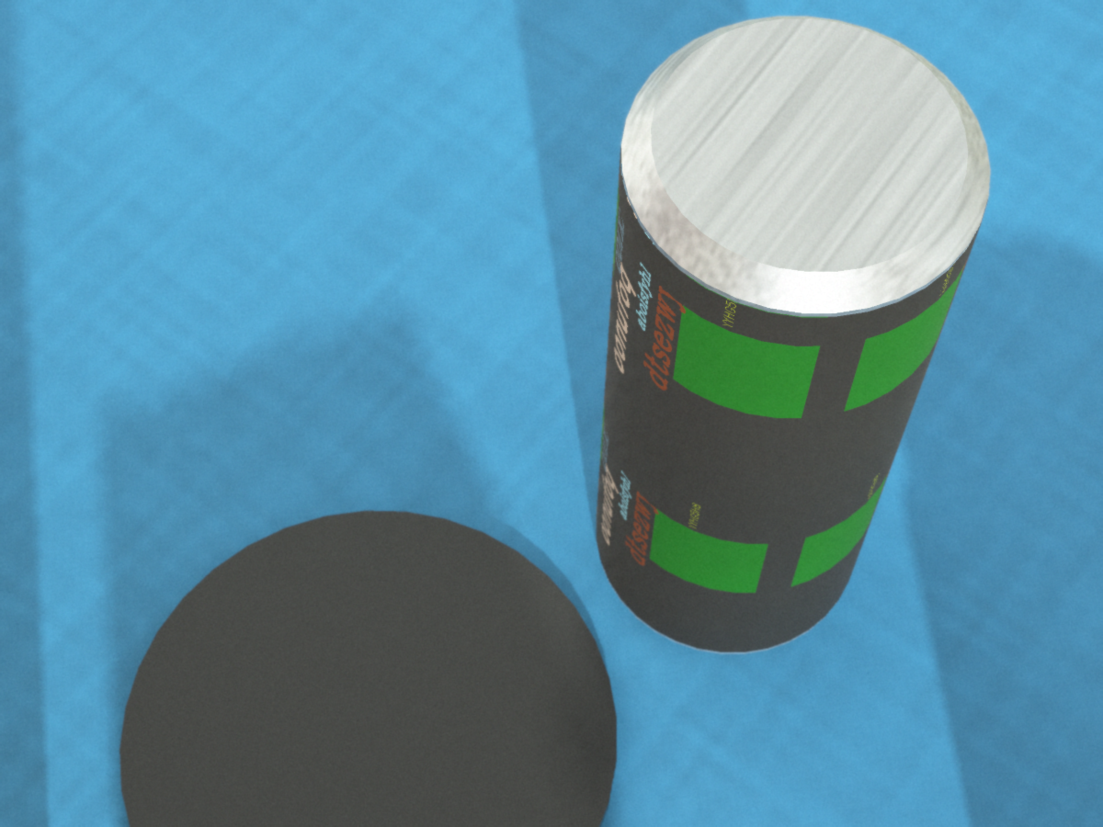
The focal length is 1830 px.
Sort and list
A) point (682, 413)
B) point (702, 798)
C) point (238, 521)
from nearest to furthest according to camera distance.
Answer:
point (682, 413), point (702, 798), point (238, 521)

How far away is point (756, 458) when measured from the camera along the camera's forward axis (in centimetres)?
28.8

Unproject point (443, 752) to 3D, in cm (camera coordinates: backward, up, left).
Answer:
(-35.0, -6.5, 2.1)

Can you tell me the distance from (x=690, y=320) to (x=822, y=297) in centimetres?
2.1

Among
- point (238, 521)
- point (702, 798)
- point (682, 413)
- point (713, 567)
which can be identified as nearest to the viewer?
point (682, 413)

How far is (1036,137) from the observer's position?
428mm

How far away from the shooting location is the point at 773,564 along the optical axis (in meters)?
0.324

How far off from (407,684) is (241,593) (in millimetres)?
39

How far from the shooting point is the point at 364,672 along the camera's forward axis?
1.175 ft

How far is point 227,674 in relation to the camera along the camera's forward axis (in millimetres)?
358

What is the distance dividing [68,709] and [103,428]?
0.206 ft

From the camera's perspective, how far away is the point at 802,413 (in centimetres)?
27.5

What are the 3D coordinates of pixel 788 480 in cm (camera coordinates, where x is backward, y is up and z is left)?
(-29.4, -1.1, -3.8)

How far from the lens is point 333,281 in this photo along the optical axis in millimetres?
407

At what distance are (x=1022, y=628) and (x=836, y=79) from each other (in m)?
0.148

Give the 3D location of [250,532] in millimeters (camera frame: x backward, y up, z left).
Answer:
(-377, -25, 62)

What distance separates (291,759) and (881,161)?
0.167 m

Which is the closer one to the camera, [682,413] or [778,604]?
[682,413]

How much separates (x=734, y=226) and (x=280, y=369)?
0.167 metres

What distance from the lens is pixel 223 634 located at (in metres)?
0.362

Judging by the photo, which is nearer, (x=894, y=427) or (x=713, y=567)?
(x=894, y=427)

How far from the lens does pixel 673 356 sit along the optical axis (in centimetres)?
27.4
